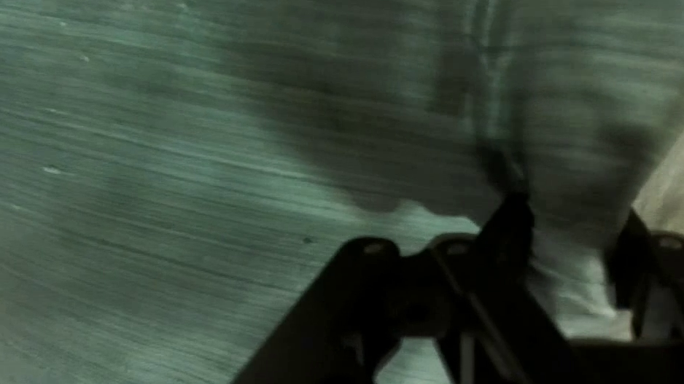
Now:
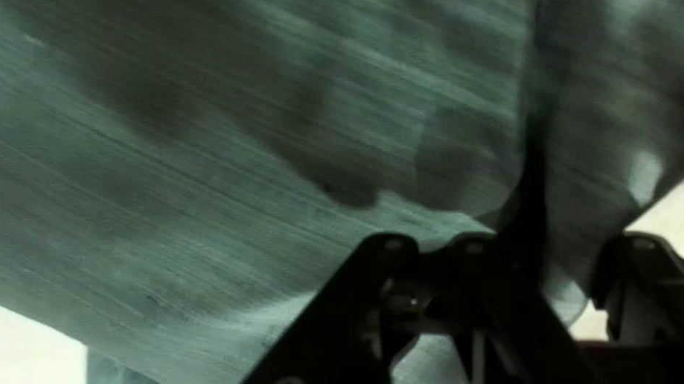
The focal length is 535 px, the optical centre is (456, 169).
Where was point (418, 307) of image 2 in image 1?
on the gripper
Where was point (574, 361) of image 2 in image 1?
on the gripper
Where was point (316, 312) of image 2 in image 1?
on the gripper
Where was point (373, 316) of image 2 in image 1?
on the gripper
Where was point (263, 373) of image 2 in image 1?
on the gripper
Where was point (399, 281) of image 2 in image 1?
on the gripper
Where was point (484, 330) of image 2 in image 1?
on the gripper
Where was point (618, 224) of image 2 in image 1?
on the gripper
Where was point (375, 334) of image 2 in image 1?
on the gripper
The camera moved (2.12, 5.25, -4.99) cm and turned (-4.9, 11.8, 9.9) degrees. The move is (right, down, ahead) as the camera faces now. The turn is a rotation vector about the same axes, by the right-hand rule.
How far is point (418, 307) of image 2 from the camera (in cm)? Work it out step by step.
Match in image 1: it moves with the camera, so can't triangulate
Depth by eye ≈ 10.6 cm
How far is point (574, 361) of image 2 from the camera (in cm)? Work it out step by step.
Match in image 1: it moves with the camera, so can't triangulate
Depth by eye ≈ 8.1 cm
